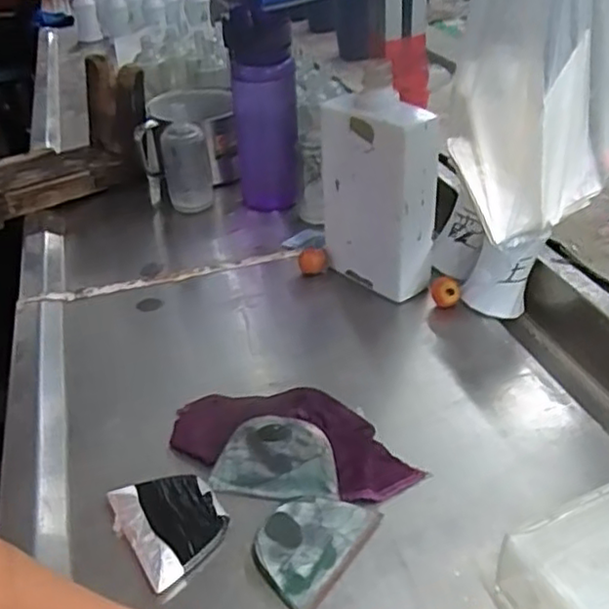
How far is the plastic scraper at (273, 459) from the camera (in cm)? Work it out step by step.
Opposite edges: (212, 468), (338, 487)
True size: about 8.7 cm
Apparent size = sqrt((338 - 212)^2 + (487 - 468)^2) = 127 px
Focal length: about 670 px
Distance from the camera = focal length * true size / apparent size = 670 * 8.7 / 127 = 45.9 cm
